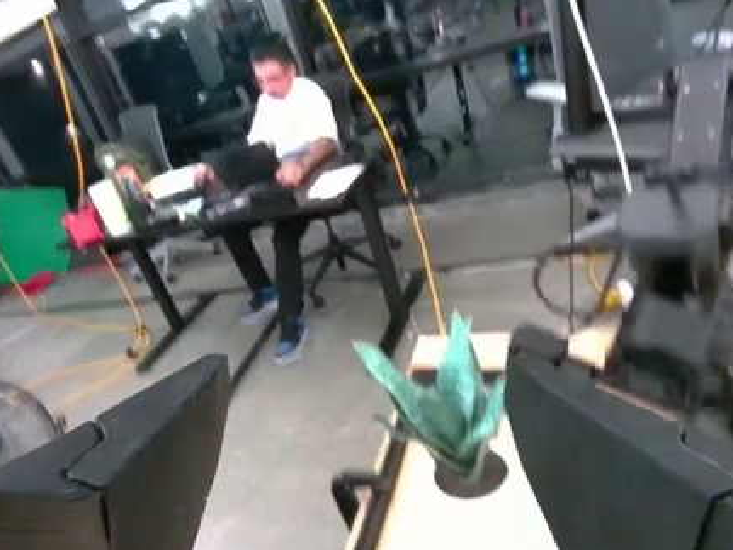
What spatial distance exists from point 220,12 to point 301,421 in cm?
264.7

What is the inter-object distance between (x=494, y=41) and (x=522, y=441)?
3712 mm

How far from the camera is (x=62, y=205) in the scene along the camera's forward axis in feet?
14.05

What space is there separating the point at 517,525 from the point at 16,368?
3.55 m

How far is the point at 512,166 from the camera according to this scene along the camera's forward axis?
362.0cm

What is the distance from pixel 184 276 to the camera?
3.85 meters

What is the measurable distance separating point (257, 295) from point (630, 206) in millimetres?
2754

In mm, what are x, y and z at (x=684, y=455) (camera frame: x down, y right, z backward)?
(22, 38, -69)

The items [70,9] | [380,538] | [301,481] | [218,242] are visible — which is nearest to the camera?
[380,538]

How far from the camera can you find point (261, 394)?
2430mm

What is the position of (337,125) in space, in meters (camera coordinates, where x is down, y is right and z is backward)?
(-0.659, -0.134, -2.437)

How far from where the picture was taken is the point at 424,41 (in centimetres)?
350.7

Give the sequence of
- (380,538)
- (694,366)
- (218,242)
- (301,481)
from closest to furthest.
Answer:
(694,366)
(380,538)
(301,481)
(218,242)

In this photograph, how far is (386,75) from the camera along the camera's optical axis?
353.5cm

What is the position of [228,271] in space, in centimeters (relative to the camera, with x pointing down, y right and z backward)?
(-2.2, -94.7, -369.3)

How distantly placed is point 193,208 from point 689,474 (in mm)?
2500

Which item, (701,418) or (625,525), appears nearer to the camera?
(625,525)

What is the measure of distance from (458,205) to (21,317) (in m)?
3.34

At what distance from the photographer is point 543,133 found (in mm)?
3692

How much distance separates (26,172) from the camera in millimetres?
4232

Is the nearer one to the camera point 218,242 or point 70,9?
point 70,9

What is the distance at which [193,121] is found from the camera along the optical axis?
12.165 ft

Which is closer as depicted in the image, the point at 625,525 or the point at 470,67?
the point at 625,525
